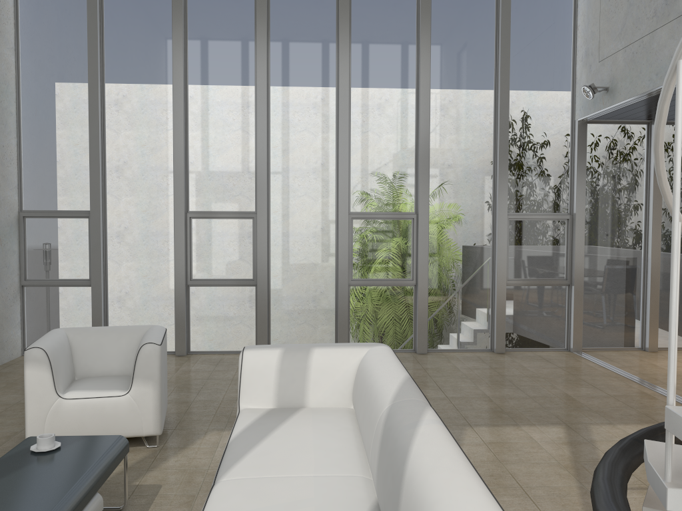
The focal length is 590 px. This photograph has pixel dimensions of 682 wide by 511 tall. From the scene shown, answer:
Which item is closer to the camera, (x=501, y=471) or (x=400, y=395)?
(x=400, y=395)

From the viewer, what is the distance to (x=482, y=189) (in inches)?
270

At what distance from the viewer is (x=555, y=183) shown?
272 inches

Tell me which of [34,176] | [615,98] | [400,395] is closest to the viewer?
[400,395]

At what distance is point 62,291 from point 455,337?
452cm

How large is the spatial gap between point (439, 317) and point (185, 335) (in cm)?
291

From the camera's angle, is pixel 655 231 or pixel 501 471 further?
pixel 655 231

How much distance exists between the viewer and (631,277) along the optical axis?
701 cm

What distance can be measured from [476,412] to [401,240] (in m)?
2.64

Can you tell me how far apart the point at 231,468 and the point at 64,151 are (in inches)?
204

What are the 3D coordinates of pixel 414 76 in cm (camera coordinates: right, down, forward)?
(84, -205, 675)

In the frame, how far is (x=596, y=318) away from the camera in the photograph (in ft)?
23.0

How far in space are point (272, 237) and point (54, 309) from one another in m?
2.57

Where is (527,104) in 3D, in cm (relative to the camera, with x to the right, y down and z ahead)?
(216, -175, 684)

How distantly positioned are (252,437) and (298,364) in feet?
2.20

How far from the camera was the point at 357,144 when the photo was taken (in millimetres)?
6750

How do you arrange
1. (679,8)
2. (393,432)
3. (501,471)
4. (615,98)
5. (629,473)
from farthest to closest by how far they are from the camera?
(615,98), (679,8), (501,471), (393,432), (629,473)

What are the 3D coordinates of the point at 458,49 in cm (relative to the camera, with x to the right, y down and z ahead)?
(135, -236, 676)

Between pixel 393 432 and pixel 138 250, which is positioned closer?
pixel 393 432

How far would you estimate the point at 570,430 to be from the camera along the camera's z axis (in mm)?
4240

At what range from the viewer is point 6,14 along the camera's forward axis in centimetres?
627

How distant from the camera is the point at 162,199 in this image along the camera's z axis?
262 inches

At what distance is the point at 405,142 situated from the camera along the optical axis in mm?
6777
